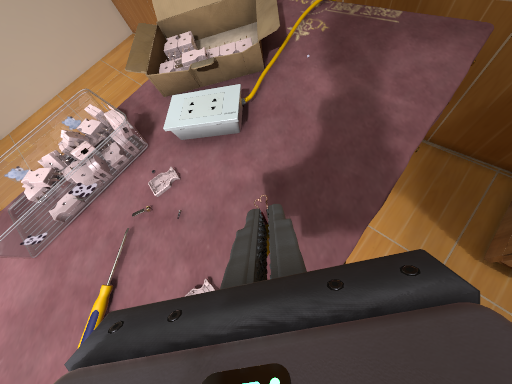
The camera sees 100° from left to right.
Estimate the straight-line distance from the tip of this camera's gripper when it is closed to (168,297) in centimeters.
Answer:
17.1

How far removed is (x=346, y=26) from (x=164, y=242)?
1.598ft

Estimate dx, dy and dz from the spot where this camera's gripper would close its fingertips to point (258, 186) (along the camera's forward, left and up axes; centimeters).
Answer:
(11.2, 0.6, 3.1)

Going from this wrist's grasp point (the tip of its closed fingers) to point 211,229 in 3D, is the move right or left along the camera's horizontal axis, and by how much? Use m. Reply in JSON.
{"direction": "left", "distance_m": 0.068}

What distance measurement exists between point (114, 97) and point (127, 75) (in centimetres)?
20.4

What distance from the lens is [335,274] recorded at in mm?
66

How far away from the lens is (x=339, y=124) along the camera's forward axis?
0.310m

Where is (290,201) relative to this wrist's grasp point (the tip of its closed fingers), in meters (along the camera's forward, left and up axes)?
(0.092, -0.035, 0.011)

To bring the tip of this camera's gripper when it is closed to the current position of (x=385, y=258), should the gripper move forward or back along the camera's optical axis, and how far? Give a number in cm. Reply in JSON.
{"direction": "back", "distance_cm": 11.7}

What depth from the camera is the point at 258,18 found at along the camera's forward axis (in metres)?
0.370

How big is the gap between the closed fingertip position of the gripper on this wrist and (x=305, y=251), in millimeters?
90

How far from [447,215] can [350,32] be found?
651 mm

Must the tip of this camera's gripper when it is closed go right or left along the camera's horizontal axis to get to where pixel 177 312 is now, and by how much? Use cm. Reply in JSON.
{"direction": "left", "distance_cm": 3.5}

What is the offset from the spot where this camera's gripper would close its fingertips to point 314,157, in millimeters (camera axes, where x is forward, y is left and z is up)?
(112, -71, 71)

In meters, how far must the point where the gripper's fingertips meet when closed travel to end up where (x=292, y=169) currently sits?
0.131

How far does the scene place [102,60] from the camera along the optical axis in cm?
162.9

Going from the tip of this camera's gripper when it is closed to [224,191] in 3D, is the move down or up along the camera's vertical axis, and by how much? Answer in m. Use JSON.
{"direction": "up", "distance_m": 0.024}

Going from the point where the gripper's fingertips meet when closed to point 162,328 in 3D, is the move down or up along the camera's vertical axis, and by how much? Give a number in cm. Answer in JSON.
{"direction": "down", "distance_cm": 1.7}

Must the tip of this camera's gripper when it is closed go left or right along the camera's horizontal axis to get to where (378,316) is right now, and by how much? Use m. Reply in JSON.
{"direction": "right", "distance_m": 0.019}

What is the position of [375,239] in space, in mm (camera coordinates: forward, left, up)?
(708, -393, -156)
